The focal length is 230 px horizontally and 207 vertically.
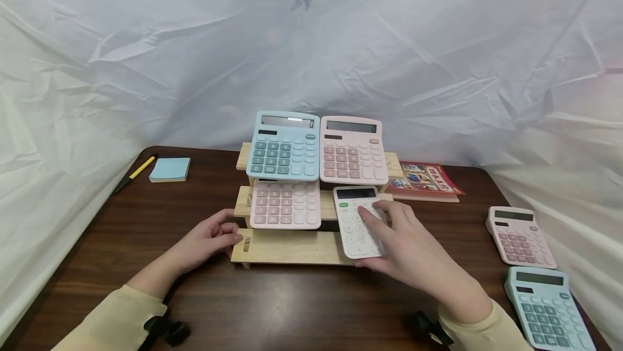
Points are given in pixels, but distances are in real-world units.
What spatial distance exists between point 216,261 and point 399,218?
0.348 meters

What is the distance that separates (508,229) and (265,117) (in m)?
0.611

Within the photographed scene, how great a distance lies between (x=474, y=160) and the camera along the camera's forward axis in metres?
0.642

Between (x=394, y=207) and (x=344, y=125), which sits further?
(x=344, y=125)

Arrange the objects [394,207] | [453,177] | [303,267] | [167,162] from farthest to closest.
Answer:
[453,177]
[167,162]
[303,267]
[394,207]

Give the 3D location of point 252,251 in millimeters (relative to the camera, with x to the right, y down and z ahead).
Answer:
(-104, 154, 405)

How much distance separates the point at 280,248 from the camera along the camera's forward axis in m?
0.412

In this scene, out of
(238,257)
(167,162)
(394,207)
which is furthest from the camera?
(167,162)

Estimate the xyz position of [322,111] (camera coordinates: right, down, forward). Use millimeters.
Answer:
(26, -150, 485)

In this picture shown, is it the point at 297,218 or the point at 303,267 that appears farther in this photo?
the point at 303,267

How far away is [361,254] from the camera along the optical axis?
0.363 metres

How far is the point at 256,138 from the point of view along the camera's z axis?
1.316 feet

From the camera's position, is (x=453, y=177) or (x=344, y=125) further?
(x=453, y=177)

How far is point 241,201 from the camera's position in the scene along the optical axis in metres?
0.404

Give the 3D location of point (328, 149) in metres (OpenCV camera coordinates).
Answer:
(0.031, -0.047, 0.401)

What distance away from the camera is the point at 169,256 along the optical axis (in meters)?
0.352

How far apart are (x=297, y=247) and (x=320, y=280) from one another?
0.290 feet

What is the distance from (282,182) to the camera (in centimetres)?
41.2

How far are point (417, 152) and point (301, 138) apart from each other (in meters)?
0.378

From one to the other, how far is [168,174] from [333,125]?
1.360ft

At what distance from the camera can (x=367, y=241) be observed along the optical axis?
1.230 feet

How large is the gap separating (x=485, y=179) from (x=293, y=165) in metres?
0.620

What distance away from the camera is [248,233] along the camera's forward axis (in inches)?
16.64
